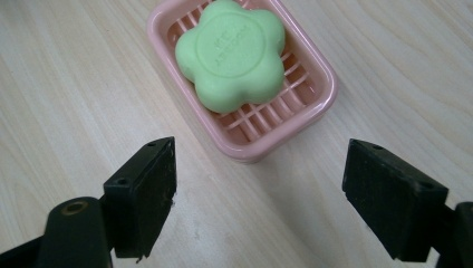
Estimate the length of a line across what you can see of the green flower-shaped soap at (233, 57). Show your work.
Physical size ~ 6.0 cm
Edges: (175, 57), (280, 57)
Apparent size = 280 - 175 = 105 px
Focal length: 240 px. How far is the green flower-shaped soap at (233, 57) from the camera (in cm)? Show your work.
Depth = focal length * physical size / apparent size = 240 * 6.0 / 105 = 13.7 cm
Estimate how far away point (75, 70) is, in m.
0.202
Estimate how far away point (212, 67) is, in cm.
13.2
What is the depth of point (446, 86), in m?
0.168
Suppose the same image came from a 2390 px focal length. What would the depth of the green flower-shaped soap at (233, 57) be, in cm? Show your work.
Depth = focal length * physical size / apparent size = 2390 * 6.0 / 105 = 136.6 cm
